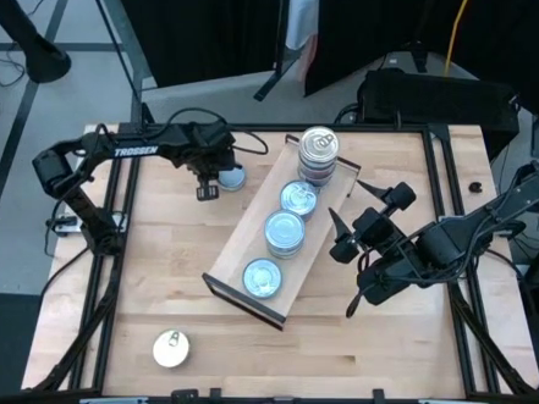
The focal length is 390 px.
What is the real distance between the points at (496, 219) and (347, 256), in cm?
25.3
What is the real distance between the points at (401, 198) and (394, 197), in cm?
1.3
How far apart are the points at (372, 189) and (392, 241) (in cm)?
10.8
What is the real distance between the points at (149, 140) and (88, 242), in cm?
34.8
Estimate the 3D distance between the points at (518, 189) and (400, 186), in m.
0.182
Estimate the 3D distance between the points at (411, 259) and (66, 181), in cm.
60.1
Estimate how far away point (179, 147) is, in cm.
81.8
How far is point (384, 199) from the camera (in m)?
0.704
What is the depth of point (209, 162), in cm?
95.5
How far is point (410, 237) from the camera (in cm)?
62.5
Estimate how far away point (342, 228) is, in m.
0.724
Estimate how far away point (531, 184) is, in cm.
62.1
